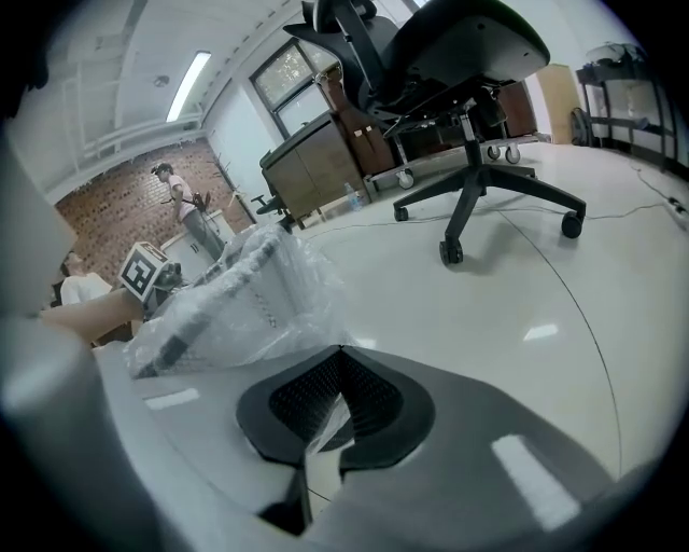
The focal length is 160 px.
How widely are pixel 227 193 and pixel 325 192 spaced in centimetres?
236.8

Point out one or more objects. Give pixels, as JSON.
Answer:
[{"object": "bag", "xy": [249, 298]}, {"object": "person", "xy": [190, 210]}]

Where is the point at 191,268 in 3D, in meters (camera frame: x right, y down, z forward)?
(-1.949, -0.014, 1.642)

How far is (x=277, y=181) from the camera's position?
4.373ft

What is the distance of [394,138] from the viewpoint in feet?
2.860

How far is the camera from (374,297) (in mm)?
409

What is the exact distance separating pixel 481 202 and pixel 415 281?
50.5 cm

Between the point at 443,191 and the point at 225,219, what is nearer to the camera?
the point at 443,191

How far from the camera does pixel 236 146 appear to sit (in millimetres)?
2063

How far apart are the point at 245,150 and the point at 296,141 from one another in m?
1.881

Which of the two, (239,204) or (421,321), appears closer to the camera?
(421,321)

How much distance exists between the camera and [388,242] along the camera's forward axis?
1.964ft

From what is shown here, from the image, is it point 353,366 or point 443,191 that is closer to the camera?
point 353,366

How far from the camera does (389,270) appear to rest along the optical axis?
46.8cm

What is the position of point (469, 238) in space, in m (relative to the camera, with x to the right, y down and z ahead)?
(0.371, -0.091, 0.398)

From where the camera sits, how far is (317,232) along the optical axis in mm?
1208

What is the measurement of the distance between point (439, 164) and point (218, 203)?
3197mm

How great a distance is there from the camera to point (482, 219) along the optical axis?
0.432 meters
